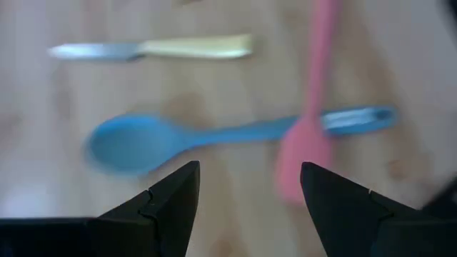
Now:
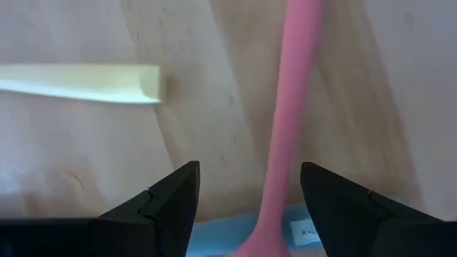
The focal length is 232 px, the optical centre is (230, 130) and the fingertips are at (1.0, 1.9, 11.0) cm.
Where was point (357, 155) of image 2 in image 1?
[360, 86]
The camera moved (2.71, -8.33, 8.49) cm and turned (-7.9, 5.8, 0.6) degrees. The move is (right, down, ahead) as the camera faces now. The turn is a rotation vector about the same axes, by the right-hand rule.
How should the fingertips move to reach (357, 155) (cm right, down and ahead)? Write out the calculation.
Same point in image 1: (360, 86)
Lens distortion: small
Corrected for the turn = (360, 86) rotated by (7.9, -5.8, -0.6) degrees = (334, 54)
Shift in y = 54 - 155 = -101 px
Pixels from centre = 54 - 130 = -76 px
Depth = (focal length × move down - pixels from centre × move ahead) / shift = (232 × (-8.33) - (-76) × 8.49) / (-101) = (-1932.56 - (-645.24)) / (-101) = -1287.32 / (-101) = 12.7 cm
Right of the camera = (x - centre x) × depth / focal length = (357 - 230) × 12.7 / 232 = 7.0 cm
Down from the camera = (y - centre y) × depth / focal length = (155 - 130) × 12.7 / 232 = 1.4 cm
Offset = (right, down, depth) - fingertips = (7.0, 1.4, 12.7) - (1.0, 1.9, 11.0) = (6.0, -0.5, 1.7) cm
Between the fingers? no
